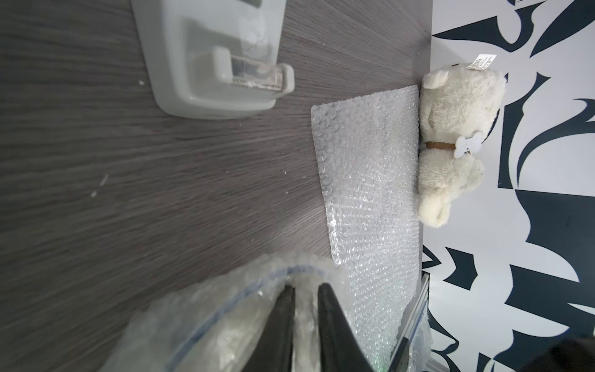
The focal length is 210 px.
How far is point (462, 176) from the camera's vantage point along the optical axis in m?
0.37

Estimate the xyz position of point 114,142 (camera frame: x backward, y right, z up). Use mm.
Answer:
(-82, -74, 14)

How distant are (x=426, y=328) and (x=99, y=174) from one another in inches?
30.45

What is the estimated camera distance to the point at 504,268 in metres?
0.49

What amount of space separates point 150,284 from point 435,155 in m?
0.44

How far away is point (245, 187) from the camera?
0.423 ft

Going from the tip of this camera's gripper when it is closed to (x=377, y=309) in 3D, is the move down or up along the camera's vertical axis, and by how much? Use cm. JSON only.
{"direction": "down", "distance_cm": 12.1}

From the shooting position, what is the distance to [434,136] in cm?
38.5

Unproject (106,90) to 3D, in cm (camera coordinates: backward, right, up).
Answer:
(-7.9, -7.4, 3.2)

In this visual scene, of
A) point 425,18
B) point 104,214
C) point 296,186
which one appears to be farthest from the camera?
point 425,18

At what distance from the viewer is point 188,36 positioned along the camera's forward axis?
0.247ft

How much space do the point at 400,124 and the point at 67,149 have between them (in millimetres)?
347

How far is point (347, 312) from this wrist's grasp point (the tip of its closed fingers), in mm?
166

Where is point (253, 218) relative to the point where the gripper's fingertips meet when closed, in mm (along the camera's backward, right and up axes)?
(-39, -31, 28)

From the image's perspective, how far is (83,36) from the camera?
7.3 centimetres

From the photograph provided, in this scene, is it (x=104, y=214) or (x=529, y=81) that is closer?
(x=104, y=214)

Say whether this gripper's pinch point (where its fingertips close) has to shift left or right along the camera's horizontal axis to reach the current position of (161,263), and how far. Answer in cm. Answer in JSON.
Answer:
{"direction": "left", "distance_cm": 6.6}

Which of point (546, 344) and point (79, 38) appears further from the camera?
point (546, 344)

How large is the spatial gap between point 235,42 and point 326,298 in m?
0.10

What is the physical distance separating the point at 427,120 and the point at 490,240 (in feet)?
1.13

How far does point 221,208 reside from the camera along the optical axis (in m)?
0.12

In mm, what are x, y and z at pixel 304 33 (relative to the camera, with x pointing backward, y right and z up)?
(-155, 2, 102)

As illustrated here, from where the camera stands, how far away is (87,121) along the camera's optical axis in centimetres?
7.6

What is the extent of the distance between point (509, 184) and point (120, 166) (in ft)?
2.12

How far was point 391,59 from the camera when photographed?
0.938 ft

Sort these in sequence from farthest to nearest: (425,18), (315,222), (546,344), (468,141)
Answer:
(546,344) → (425,18) → (468,141) → (315,222)
